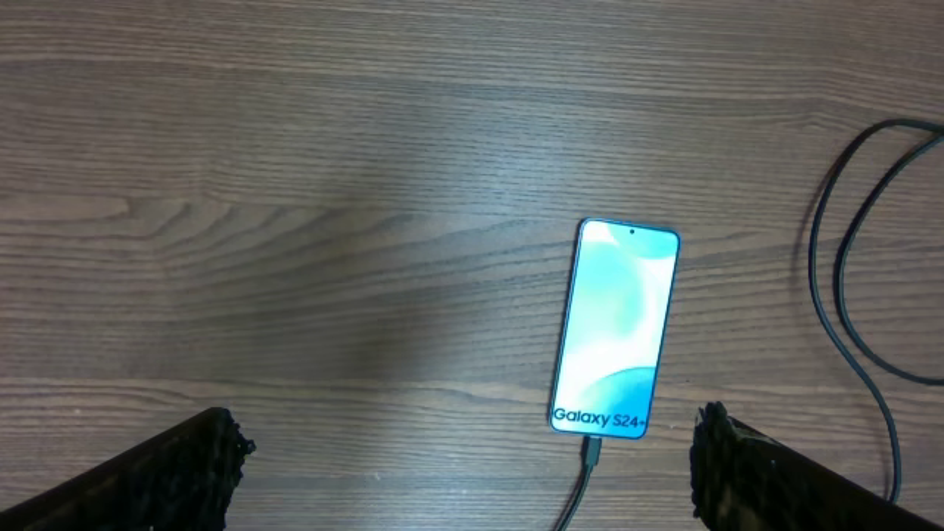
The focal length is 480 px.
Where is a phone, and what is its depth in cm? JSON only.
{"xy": [627, 252], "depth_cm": 34.3}
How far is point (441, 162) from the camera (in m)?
0.333
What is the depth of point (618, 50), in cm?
33.8
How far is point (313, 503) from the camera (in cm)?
34.7
